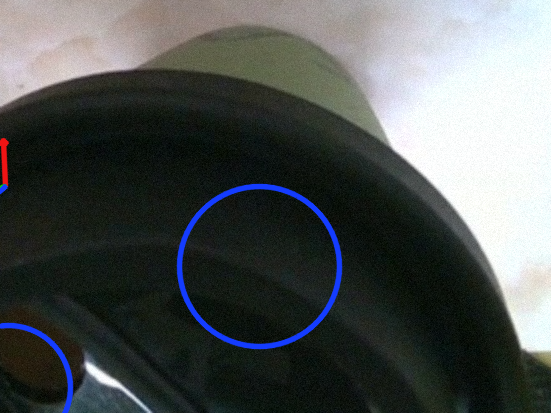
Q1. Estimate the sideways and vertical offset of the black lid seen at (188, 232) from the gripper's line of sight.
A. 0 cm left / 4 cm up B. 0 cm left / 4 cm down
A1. A

